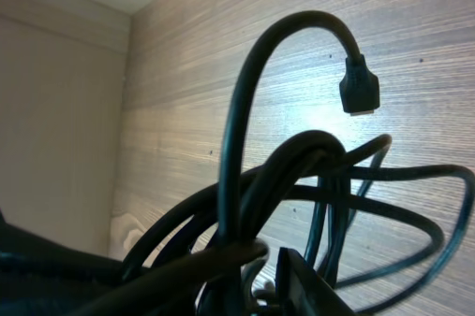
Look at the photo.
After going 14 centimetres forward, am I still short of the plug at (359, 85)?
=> No
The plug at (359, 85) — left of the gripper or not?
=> No
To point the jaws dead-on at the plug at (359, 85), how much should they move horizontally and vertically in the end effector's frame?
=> Right 6.5 centimetres / up 3.5 centimetres
